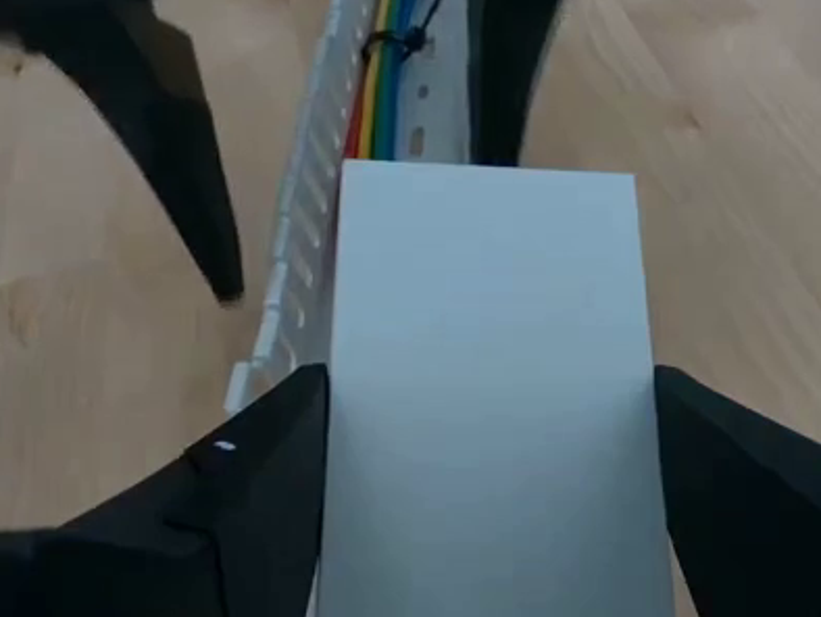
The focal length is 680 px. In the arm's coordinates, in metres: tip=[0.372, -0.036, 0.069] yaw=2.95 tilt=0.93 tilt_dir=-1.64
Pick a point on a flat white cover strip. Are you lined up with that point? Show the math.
Flat white cover strip: at (488, 388)
Going straight down, the gripper lands at: (483, 400)
Gap right in the image ≈ 0.001 m
Gap up in the image ≈ 0.000 m
Image right, in the arm's axes = (cos(yaw), sin(yaw)) = (cos(2.95), sin(2.95)) = (-0.982, 0.190)
Image up, in the arm's axes = (-sin(yaw), cos(yaw)) = (-0.190, -0.982)
Move = gap right * image right + gap up * image up = 0.001 * (-0.982, 0.190) + 0.000 * (-0.190, -0.982) = (-0.001, 0.000) m
New position = tip + move = (0.372, -0.036) + (-0.001, 0.000) = (0.371, -0.036) m
Distance to move = sqrt((-0.001)^2 + 0.000^2) = 0.001 m
Lined up (within 0.02 m)? 0.001 < 0.02, so yes
